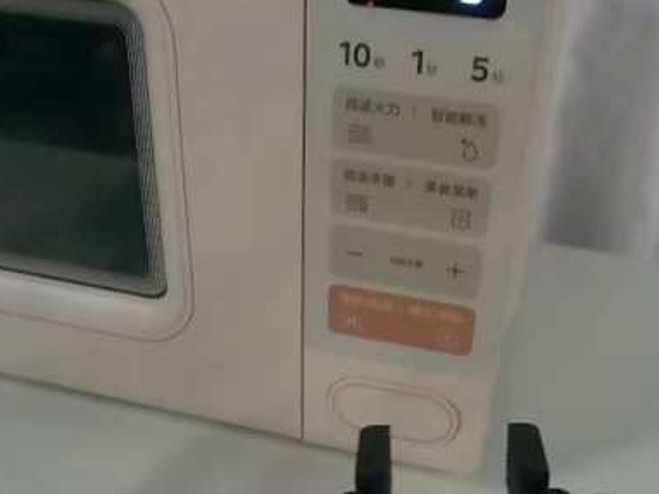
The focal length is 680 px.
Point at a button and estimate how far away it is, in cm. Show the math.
Position in the image: (392, 259)
Opposite edges: (332, 249), (480, 274)
Apparent size = √((480 - 332)² + (274 - 249)²) = 150 px
Physical size ≈ 5.8 cm
Depth = focal length · physical size / apparent size = 680 · 5.8 / 150 = 26.3 cm
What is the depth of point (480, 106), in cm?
22.9
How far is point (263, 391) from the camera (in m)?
0.302
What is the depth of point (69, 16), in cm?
25.0
